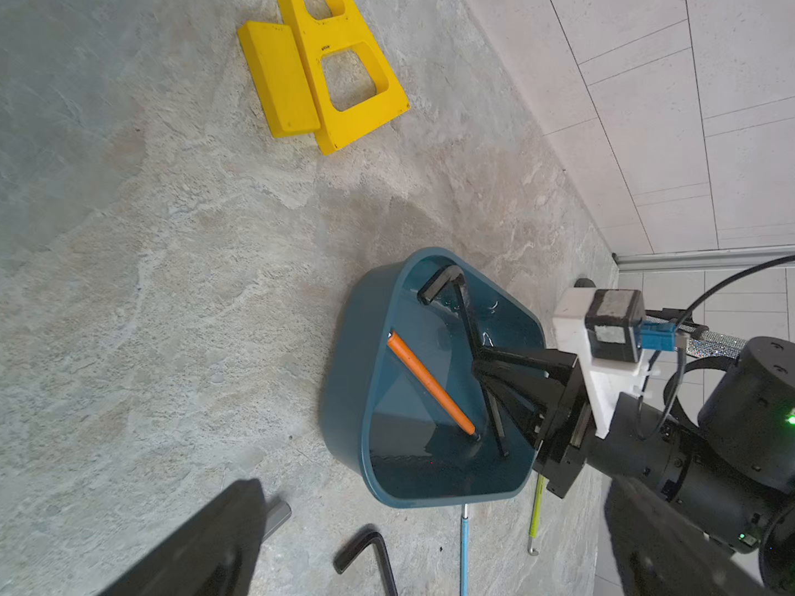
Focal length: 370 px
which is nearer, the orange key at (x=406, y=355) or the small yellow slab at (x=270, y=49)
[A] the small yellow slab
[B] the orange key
A
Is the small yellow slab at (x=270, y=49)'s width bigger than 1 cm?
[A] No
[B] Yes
B
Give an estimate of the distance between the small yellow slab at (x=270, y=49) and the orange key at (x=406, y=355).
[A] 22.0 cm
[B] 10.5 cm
A
